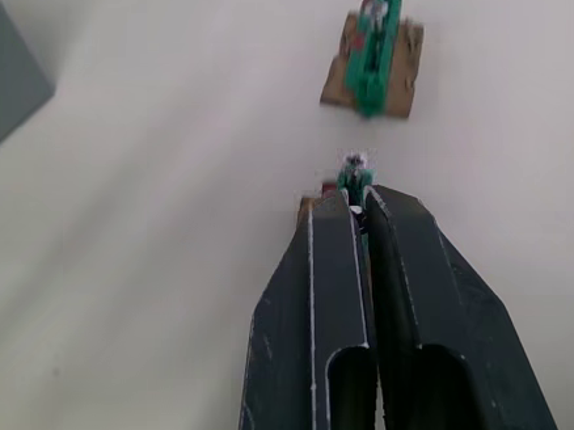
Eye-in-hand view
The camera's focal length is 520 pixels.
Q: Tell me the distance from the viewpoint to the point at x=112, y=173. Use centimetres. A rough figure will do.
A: 14
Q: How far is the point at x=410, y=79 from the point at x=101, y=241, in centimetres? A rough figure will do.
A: 10
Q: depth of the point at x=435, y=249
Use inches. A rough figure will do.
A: 3
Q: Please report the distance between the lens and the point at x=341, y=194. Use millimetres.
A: 96
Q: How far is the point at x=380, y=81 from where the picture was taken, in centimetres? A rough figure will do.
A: 14
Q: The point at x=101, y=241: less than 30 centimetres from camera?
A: Yes
